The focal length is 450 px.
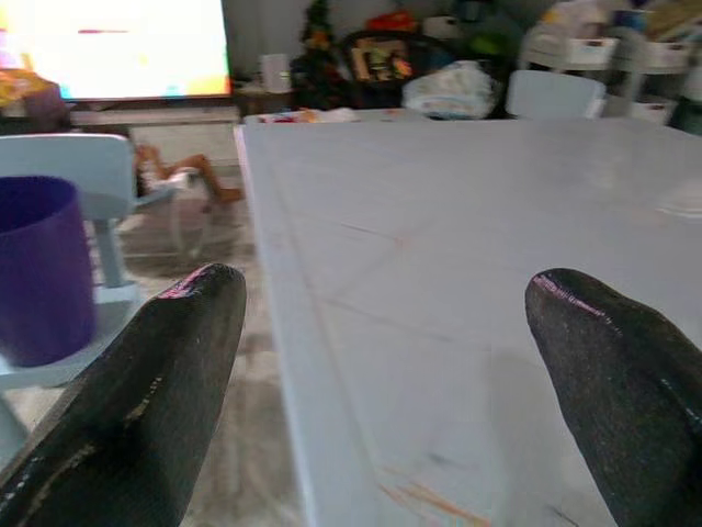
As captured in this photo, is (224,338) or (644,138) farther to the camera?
(644,138)

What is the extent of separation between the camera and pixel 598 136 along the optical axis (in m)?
0.90

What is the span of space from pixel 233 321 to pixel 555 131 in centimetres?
96.1

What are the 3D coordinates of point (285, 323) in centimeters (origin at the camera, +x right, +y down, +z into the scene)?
(-4.3, 4.4, 30.0)

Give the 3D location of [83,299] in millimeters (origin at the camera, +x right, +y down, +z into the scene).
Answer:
(-532, 83, 889)

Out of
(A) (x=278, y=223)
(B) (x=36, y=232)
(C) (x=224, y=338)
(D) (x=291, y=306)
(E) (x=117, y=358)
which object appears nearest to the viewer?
(E) (x=117, y=358)

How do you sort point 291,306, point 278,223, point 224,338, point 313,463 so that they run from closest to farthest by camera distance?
point 224,338, point 313,463, point 291,306, point 278,223

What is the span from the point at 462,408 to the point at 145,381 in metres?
0.21

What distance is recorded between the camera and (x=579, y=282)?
0.293 ft

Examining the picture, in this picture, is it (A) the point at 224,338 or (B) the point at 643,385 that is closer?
(B) the point at 643,385

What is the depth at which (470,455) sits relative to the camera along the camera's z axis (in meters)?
0.22

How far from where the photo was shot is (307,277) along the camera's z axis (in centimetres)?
35.3

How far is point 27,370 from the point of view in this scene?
34.44 inches

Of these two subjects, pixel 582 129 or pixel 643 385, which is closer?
pixel 643 385

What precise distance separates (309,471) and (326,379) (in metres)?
0.06

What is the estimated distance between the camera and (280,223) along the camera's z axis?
426 mm

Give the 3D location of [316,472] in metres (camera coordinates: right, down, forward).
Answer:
(-0.015, 0.098, 0.203)

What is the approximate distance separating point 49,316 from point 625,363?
39.40 inches

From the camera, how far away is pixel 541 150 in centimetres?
83.9

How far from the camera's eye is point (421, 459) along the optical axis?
21.5 cm

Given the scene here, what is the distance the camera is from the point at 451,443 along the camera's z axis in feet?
0.74

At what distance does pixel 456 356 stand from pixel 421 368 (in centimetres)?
2.6
